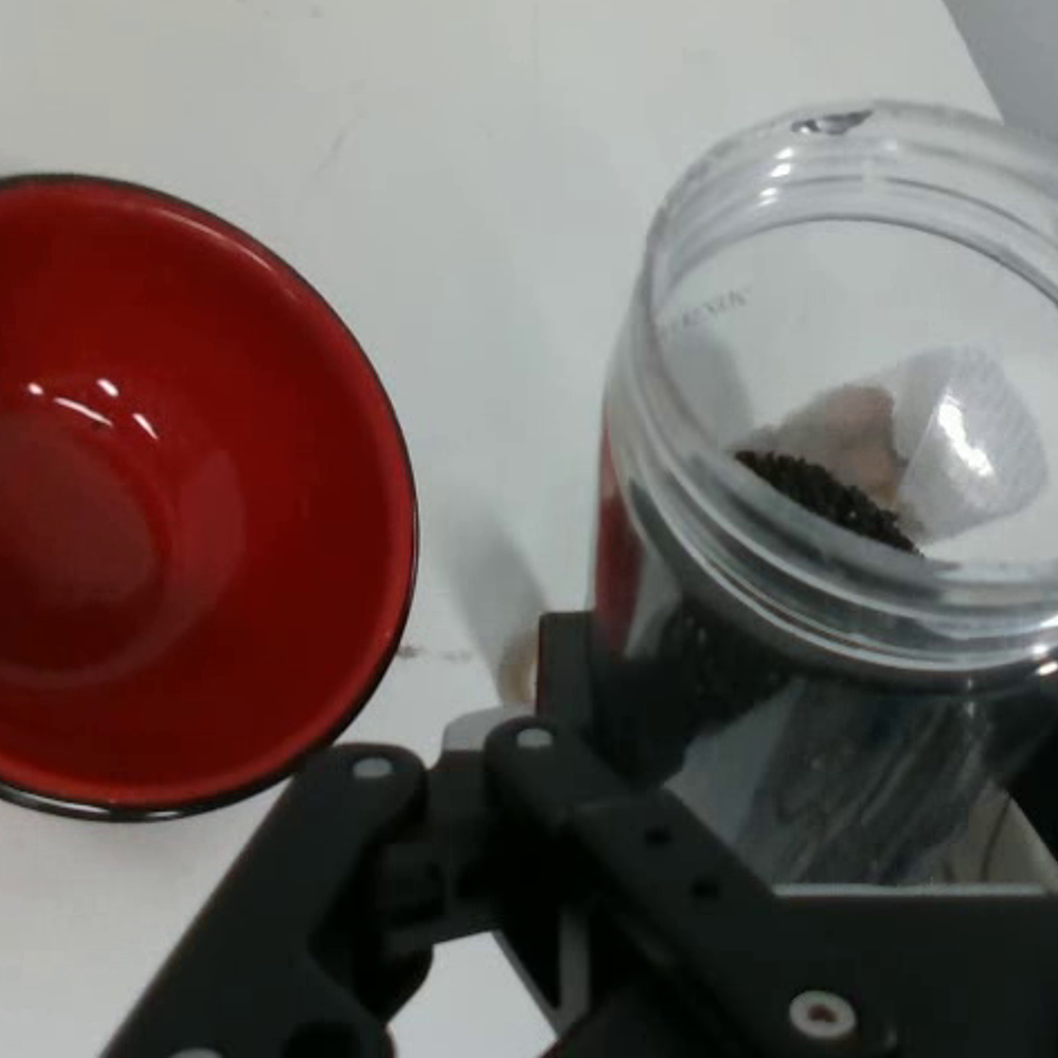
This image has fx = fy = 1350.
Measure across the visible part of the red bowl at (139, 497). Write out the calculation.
True span ≈ 15.4 cm
Opposite edges: (137, 189), (137, 817)
Span in pixels = 817 - 189 = 628 px
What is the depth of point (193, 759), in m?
0.324
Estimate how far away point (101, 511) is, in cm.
37.2
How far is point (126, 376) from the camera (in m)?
0.374
